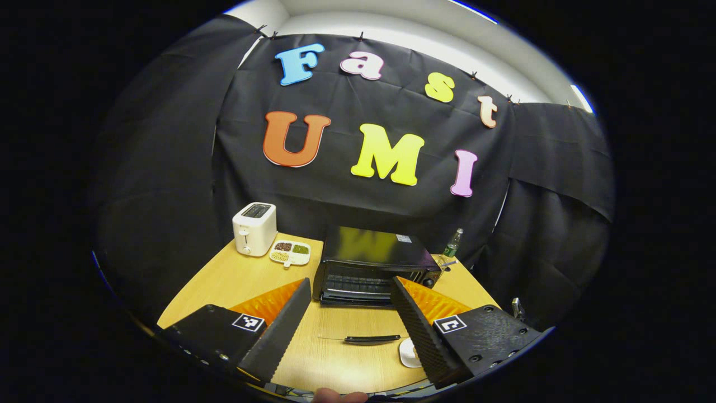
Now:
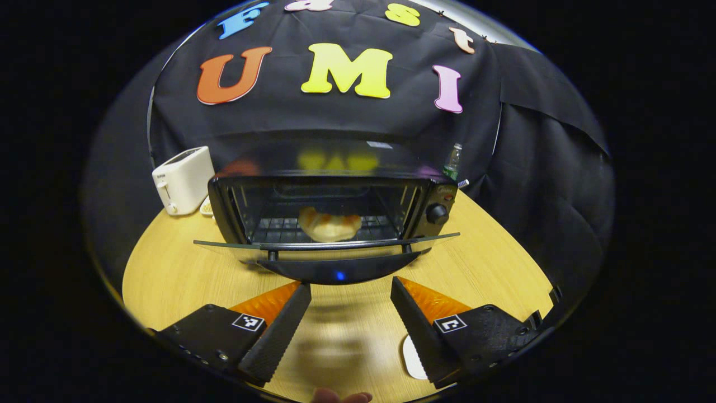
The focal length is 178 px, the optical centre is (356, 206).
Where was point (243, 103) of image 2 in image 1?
[303, 171]
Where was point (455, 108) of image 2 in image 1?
[466, 193]
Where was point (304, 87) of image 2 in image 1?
[353, 170]
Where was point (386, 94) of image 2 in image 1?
[413, 182]
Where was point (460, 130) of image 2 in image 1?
[468, 209]
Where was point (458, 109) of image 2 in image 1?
[469, 194]
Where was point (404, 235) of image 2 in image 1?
hidden
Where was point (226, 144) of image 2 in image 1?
[285, 203]
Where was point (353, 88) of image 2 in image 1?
[390, 175]
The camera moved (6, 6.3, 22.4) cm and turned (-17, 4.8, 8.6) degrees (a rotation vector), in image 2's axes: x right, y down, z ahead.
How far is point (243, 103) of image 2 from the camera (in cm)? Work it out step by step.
Match in image 1: (303, 171)
Lens distortion: too large to triangulate
Depth by eye ≈ 40.3 cm
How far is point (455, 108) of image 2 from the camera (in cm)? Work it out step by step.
Match in image 1: (466, 193)
Lens distortion: too large to triangulate
Depth by eye ≈ 57.6 cm
